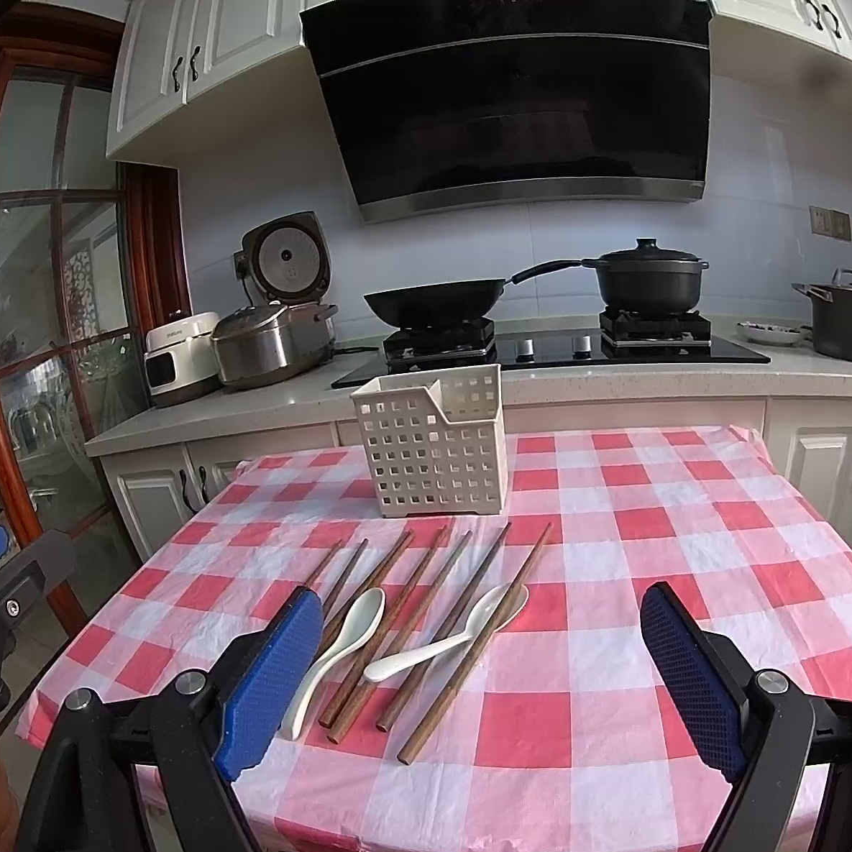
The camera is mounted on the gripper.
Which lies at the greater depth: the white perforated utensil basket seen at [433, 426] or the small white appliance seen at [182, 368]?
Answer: The small white appliance.
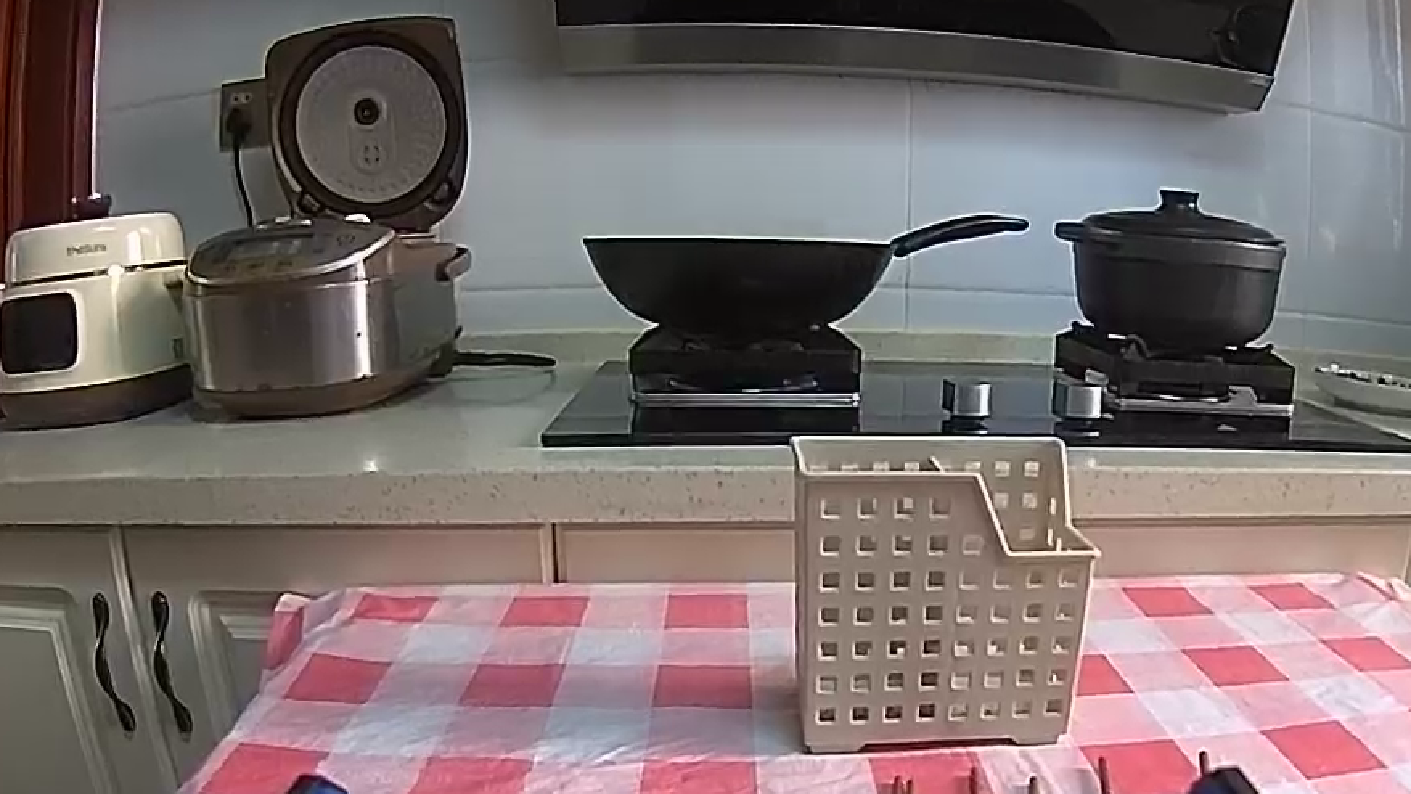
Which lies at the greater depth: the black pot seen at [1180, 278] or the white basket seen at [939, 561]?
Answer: The black pot.
